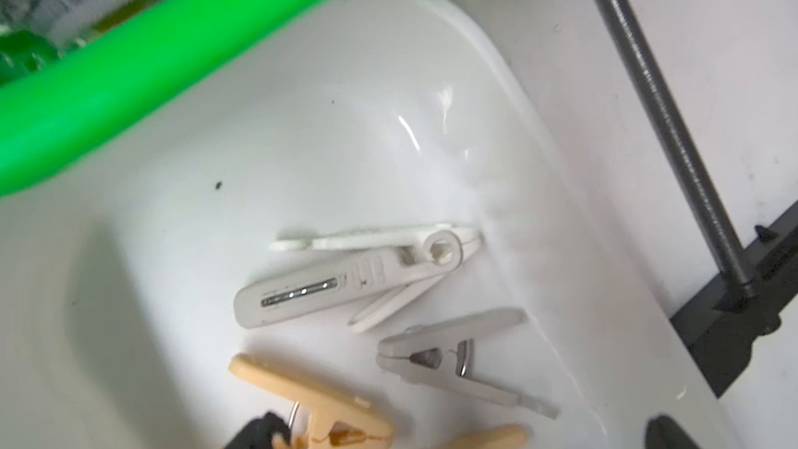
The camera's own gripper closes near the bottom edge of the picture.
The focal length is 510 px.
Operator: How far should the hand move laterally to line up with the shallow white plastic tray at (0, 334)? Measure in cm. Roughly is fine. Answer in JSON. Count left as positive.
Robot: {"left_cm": 12}
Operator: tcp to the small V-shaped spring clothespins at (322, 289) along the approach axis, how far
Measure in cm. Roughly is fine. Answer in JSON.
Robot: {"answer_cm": 8}
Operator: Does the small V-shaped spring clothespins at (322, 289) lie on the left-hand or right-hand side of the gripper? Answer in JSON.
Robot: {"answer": "left"}
